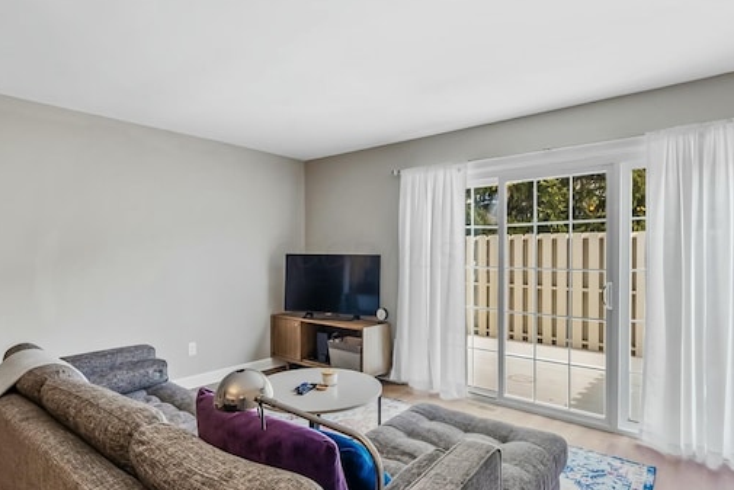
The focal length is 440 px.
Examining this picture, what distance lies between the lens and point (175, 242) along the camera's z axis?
4.07 meters

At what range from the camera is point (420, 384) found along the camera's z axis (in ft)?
13.2

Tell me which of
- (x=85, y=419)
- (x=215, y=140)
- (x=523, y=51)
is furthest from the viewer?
(x=215, y=140)

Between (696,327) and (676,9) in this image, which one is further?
(696,327)

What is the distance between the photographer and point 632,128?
3.11 meters

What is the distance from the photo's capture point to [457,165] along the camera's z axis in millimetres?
3909

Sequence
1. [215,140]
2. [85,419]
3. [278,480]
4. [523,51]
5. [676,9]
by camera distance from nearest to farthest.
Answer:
1. [278,480]
2. [85,419]
3. [676,9]
4. [523,51]
5. [215,140]

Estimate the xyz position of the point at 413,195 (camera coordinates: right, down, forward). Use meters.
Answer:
(0.44, -0.47, 4.17)

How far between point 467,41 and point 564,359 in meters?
2.52

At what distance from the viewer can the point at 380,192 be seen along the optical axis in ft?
15.0

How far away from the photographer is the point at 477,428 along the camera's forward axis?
2215mm

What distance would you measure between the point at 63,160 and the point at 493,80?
10.6ft

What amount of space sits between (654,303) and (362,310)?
2.46 meters

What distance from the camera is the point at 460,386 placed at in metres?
3.83

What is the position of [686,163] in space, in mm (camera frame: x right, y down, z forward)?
(2033, -516, 2827)

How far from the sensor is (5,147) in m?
3.13

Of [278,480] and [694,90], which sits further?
[694,90]

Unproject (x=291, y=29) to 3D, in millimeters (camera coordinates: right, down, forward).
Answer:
(-380, -1079, 2228)

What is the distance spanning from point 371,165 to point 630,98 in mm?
2380

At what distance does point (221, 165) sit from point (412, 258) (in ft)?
6.97

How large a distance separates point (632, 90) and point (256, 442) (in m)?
3.22

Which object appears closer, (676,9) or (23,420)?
(23,420)

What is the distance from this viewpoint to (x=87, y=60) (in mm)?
2565
